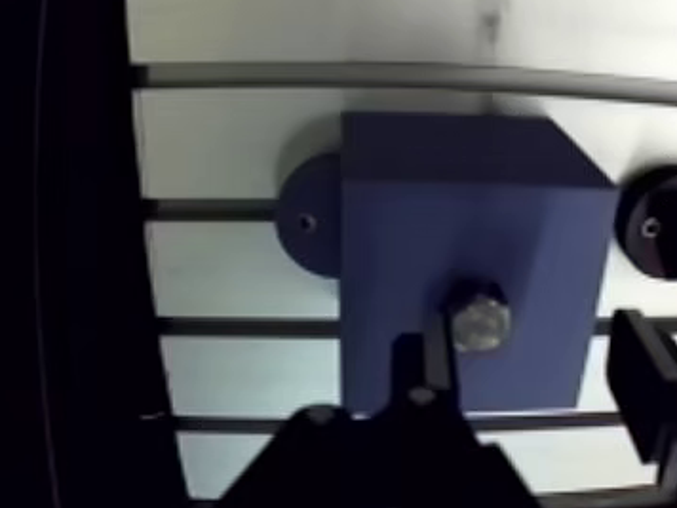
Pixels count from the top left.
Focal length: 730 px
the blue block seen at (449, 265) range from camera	195 mm.
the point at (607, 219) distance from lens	189 mm.
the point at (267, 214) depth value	270 mm.
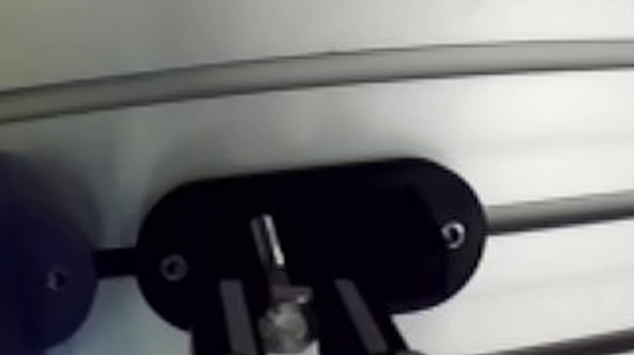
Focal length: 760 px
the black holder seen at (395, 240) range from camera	214 mm.
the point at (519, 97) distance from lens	228 mm.
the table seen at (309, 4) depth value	211 mm.
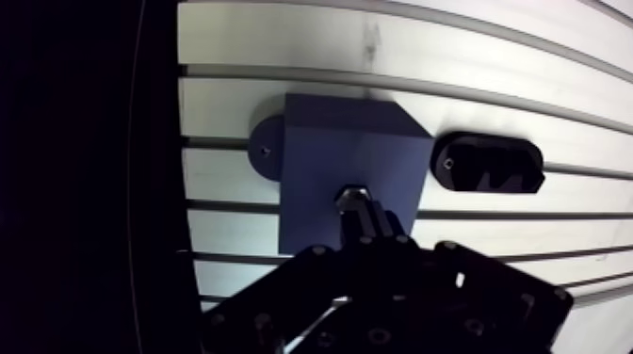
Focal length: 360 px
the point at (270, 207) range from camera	272 mm.
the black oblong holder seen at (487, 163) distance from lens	224 mm.
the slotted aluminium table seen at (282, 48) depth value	215 mm.
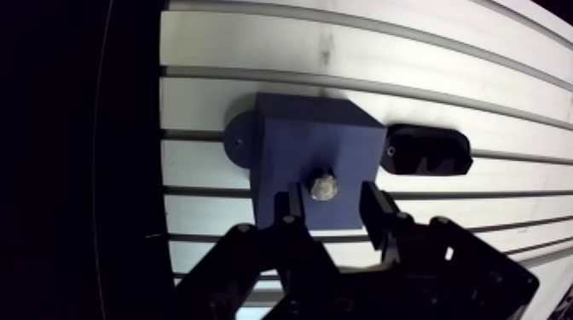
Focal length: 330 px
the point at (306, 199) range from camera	198 mm.
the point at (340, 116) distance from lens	199 mm.
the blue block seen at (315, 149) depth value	185 mm.
